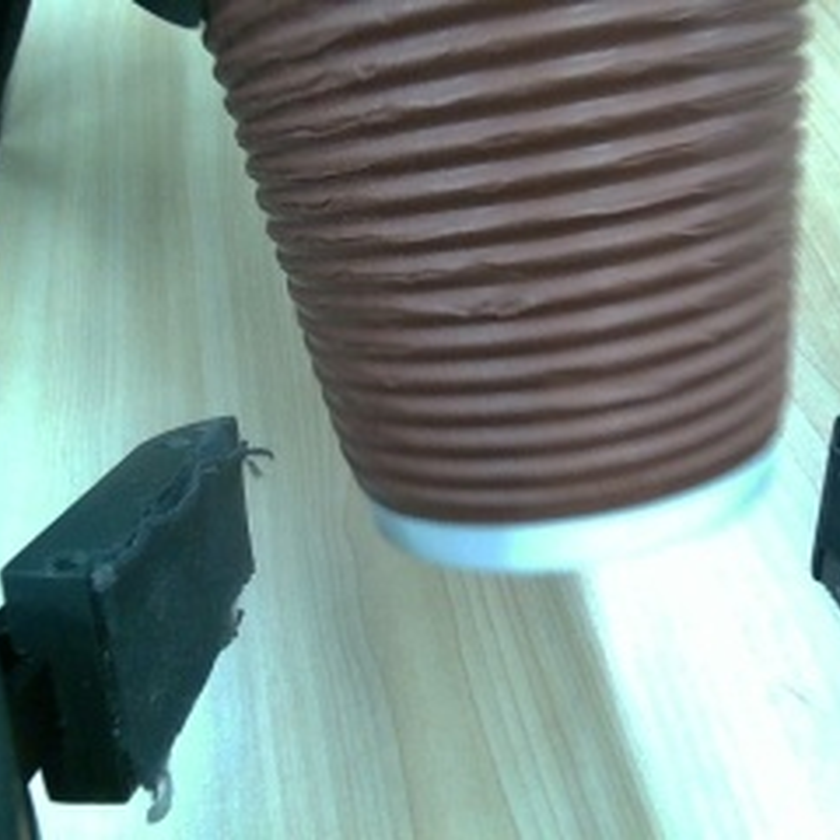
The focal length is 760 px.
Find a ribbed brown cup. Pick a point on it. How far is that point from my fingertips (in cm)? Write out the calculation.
Where the fingertips would meet: at (530, 463), depth ≈ 11.2 cm
Ribbed brown cup: at (519, 159), depth ≈ 7.1 cm
Ahead = object depth - fingertip depth = 7.1 - 11.2 = -4.1 cm
Right of the fingertips ≈ -0.4 cm
Down from the fingertips ≈ -3.1 cm
Straight-line distance = √(ahead² + right² + down²) = √((-4.1)² + (-0.4)² + (-3.1)²) = 5.2 cm
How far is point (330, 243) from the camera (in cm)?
8.1
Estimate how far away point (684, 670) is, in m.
0.177
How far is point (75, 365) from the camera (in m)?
0.248
